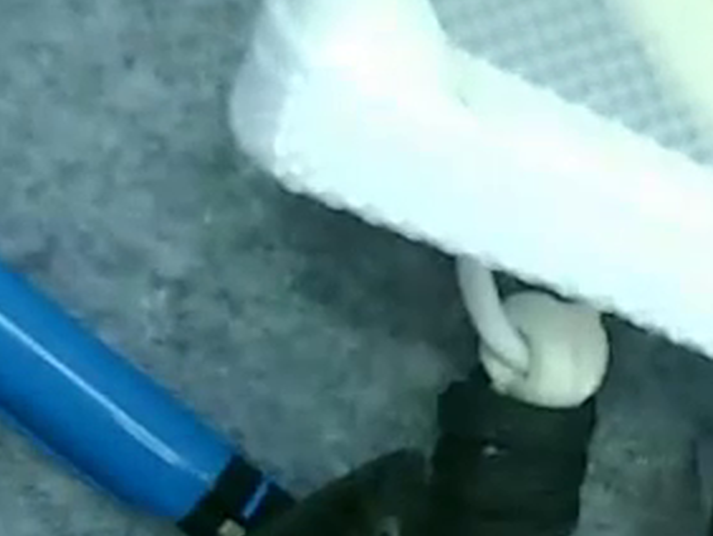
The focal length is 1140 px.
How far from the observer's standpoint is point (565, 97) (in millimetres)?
118

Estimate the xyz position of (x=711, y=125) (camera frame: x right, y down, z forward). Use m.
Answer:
(0.035, -0.014, 0.110)

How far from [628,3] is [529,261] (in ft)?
0.113

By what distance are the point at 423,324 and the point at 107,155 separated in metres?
0.039

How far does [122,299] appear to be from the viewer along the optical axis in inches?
5.28

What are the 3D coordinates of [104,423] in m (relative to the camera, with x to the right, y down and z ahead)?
(-0.028, 0.017, 0.131)

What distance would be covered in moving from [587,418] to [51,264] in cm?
6.3

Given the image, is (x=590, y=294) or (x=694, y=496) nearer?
(x=590, y=294)

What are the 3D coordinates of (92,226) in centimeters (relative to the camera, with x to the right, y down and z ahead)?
(-2.9, -0.5, 13.1)

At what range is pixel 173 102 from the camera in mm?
125

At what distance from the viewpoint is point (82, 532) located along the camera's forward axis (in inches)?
5.81

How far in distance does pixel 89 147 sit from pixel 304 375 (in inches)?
1.36

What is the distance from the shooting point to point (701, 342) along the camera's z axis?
0.087 meters

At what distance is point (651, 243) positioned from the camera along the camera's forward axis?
85mm

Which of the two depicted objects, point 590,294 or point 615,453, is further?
point 615,453

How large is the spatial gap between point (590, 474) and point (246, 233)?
0.161 feet

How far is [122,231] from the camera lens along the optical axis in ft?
0.429

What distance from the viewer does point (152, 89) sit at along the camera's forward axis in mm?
124

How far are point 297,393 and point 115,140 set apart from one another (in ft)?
0.115

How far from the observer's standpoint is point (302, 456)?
0.139 metres
